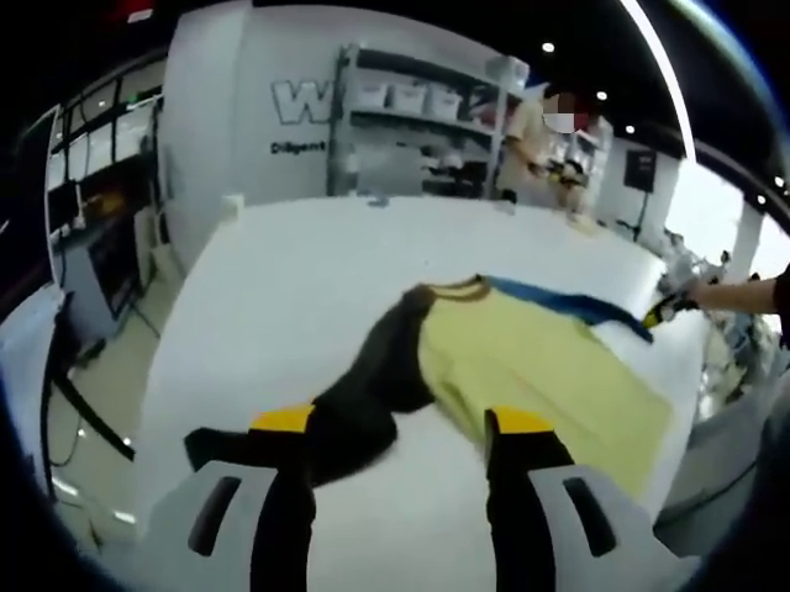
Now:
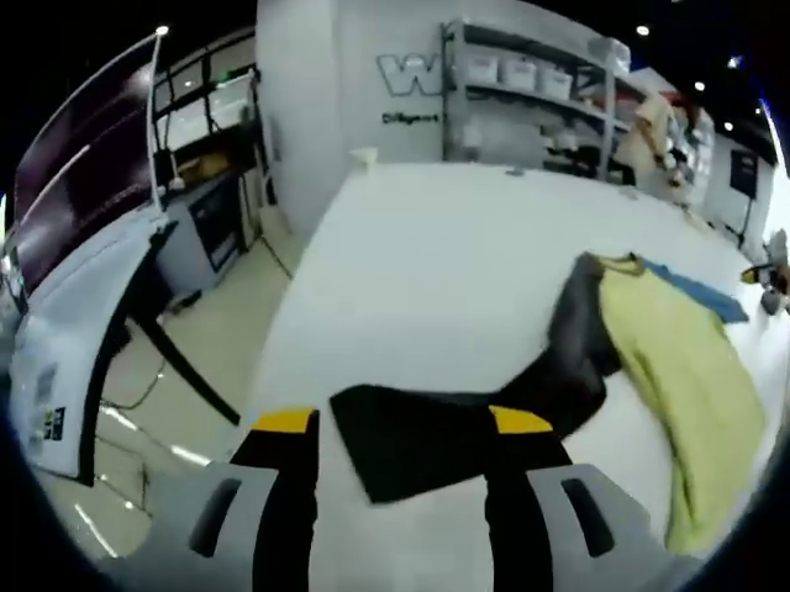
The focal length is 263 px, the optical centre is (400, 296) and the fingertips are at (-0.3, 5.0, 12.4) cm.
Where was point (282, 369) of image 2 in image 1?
[154, 420]
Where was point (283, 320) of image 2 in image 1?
[154, 377]
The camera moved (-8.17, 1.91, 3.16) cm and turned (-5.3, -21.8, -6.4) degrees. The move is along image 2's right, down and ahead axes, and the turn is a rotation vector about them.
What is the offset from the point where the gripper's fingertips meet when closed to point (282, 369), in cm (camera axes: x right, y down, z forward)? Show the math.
Same point in image 1: (154, 420)
Lens distortion: too large to triangulate
Estimated depth ≈ 24.1 cm
Right of the camera ≈ -12.0 cm
Down from the camera ≈ 7.4 cm
From the fingertips = (right, down, depth) - fingertips = (-12.0, 7.4, 24.1) - (-0.3, 5.0, 12.4) = (-11.7, 2.4, 11.7) cm
Between the fingers? no
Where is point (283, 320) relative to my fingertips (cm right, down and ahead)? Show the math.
Same point in image 1: (154, 377)
Lens distortion: too large to triangulate
Estimated depth ≈ 30.5 cm
Right of the camera ≈ -14.6 cm
Down from the camera ≈ 2.9 cm
From the fingertips = (right, down, depth) - fingertips = (-14.6, 2.9, 30.5) - (-0.3, 5.0, 12.4) = (-14.3, -2.1, 18.1) cm
Between the fingers? no
